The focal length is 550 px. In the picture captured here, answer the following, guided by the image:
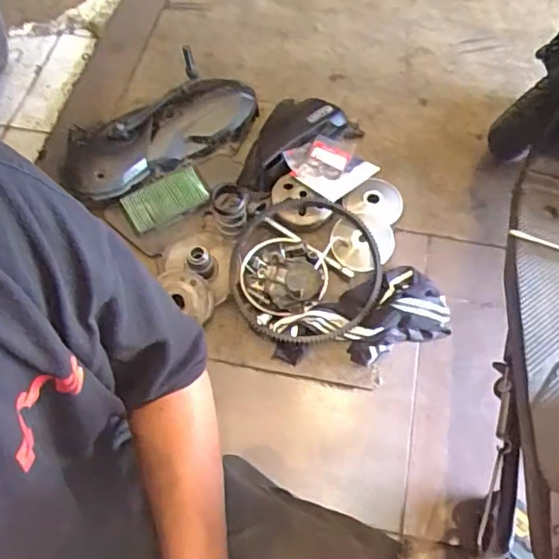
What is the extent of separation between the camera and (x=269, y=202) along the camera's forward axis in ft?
3.628

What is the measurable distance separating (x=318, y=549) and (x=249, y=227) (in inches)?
26.88

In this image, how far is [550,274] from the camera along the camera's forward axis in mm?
678

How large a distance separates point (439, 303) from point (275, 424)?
36.4cm

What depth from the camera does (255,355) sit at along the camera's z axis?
0.967 meters

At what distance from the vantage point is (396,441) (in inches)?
35.39

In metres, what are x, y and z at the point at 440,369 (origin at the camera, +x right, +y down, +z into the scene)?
(0.280, 0.156, 0.966)

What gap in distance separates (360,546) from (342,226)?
0.688 m

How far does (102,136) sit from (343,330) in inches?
25.17

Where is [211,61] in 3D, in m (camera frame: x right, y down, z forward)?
(-0.175, -0.561, 1.425)

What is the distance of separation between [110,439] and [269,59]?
3.758ft

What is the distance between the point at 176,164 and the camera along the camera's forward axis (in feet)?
3.796

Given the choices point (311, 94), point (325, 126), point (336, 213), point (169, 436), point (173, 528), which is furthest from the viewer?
point (311, 94)

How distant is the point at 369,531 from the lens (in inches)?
19.20

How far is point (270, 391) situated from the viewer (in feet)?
3.091

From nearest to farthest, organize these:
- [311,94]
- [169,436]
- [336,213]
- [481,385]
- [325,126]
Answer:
[169,436] < [481,385] < [336,213] < [325,126] < [311,94]

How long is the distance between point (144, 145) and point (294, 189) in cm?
33.5

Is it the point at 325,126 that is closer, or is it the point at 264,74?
the point at 325,126

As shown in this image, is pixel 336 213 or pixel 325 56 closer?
pixel 336 213

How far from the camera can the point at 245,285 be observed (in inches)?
39.90

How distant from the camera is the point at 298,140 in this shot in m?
1.138

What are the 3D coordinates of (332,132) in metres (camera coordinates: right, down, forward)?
(0.114, -0.313, 1.182)
